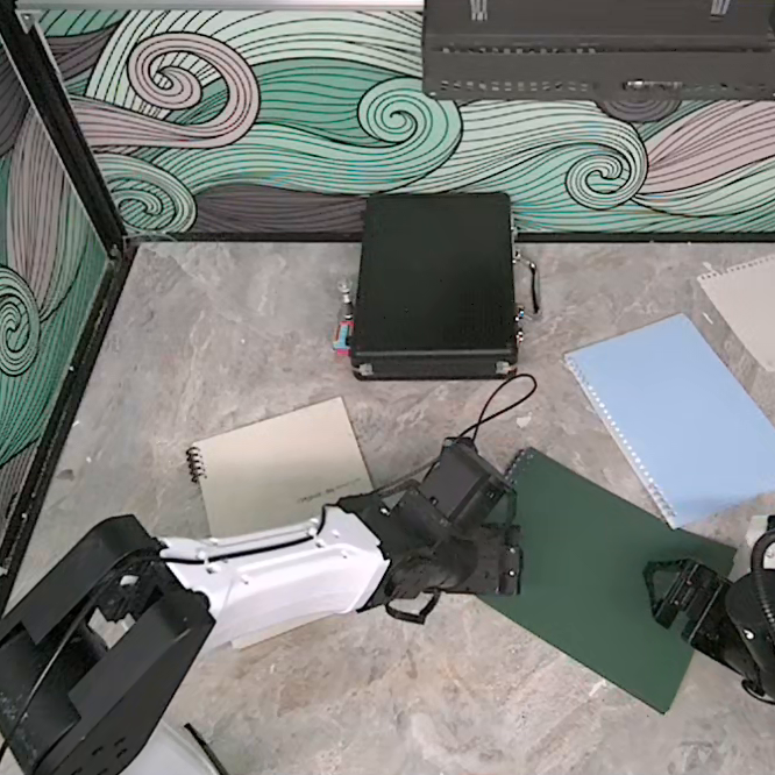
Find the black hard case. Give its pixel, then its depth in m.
(439, 271), 1.141 m
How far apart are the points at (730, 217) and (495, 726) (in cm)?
78.6
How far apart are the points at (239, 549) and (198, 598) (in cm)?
5.1
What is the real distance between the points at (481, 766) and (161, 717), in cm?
42.1
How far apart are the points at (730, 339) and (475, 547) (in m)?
0.496
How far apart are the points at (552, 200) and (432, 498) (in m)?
0.629
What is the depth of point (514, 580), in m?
0.802
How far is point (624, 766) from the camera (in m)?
0.794
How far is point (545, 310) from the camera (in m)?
1.152
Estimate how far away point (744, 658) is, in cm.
71.0
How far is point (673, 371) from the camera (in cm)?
108.4
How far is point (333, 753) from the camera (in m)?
0.798
